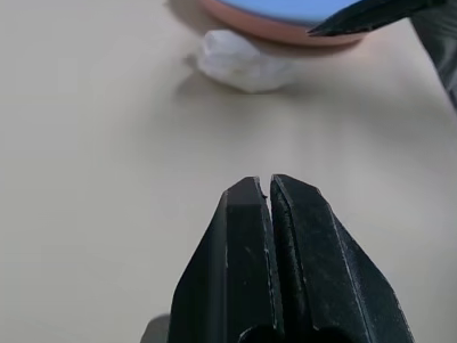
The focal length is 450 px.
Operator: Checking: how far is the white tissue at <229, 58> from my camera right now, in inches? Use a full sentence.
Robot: In this image, the depth of the white tissue at <229, 58> is roughly 12.3 inches.
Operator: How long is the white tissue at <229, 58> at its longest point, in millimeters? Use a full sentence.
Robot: The maximum extent of the white tissue at <229, 58> is roughly 66 millimeters.
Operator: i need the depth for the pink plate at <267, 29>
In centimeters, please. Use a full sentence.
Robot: Seen from the camera, the pink plate at <267, 29> lies at a depth of 35.6 centimeters.
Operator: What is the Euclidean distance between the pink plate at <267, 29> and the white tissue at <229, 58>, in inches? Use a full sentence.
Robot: As the crow flies, the pink plate at <267, 29> to the white tissue at <229, 58> is 2.4 inches.
